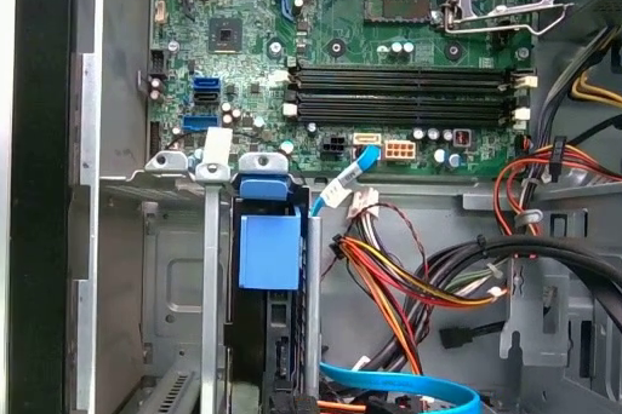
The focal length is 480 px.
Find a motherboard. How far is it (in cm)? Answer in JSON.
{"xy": [307, 44], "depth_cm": 31.3}
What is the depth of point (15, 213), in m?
0.16
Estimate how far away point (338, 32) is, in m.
0.31
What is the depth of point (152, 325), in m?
0.33
